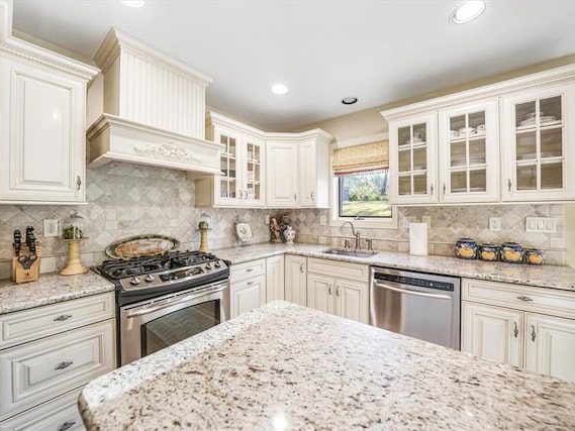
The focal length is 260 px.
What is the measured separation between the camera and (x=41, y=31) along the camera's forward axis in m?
1.74

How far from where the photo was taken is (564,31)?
5.88 ft

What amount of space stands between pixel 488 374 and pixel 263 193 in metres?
2.66

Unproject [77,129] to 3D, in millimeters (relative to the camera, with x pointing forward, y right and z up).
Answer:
(1684, -1381, 564)

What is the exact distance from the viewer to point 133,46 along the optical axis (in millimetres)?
1853

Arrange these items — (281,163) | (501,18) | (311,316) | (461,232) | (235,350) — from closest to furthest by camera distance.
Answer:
1. (235,350)
2. (311,316)
3. (501,18)
4. (461,232)
5. (281,163)

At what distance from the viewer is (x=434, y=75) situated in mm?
2341

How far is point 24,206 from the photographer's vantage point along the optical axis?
1.73 metres

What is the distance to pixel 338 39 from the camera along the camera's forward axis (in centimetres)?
185

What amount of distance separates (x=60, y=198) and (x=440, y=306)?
2.76 metres

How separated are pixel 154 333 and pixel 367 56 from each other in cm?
259

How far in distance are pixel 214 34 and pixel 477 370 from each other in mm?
2241

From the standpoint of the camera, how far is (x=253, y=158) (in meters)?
3.06

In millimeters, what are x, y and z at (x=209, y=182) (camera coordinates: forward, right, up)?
(2598, -784, 336)

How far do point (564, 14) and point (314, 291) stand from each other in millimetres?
2718

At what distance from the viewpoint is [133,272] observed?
177 cm

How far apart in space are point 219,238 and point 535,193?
9.46 feet

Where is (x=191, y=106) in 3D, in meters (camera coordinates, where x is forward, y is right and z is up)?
(2.27, -0.85, 0.96)

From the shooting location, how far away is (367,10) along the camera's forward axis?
1.59 meters

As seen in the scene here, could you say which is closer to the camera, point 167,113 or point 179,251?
point 167,113

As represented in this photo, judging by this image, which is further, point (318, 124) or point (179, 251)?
point (318, 124)

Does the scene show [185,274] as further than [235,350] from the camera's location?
Yes

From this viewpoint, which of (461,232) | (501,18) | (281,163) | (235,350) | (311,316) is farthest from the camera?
(281,163)
